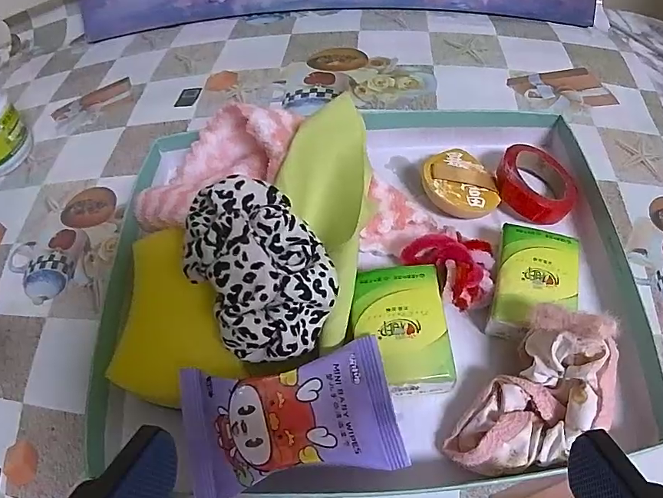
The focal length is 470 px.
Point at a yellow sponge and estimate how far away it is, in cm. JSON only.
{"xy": [161, 319], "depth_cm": 21.9}
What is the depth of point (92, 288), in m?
0.28
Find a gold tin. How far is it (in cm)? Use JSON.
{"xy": [460, 184], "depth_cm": 27.7}
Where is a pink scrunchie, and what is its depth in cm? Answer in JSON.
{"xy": [537, 396], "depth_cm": 20.6}
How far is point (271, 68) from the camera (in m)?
0.38
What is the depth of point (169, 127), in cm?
34.9
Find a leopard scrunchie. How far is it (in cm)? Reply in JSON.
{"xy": [257, 269], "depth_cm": 19.6}
